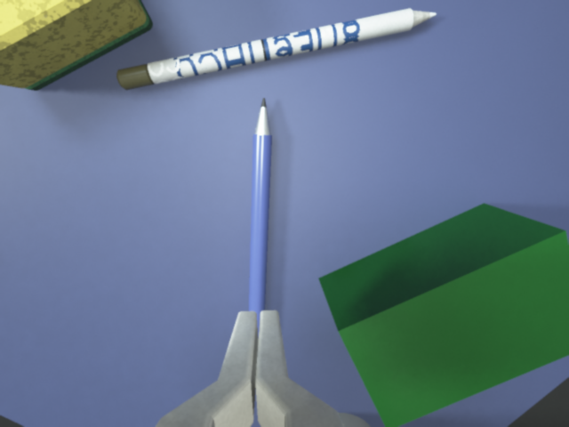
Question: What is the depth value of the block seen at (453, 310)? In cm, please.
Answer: 11.4 centimetres.

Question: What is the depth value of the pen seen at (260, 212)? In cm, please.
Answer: 13.3 centimetres.

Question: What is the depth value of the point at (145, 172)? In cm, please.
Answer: 13.3 centimetres.

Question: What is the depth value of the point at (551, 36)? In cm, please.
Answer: 12.9 centimetres.

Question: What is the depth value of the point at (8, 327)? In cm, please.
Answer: 14.9 centimetres.

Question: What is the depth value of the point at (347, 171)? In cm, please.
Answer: 13.9 centimetres.

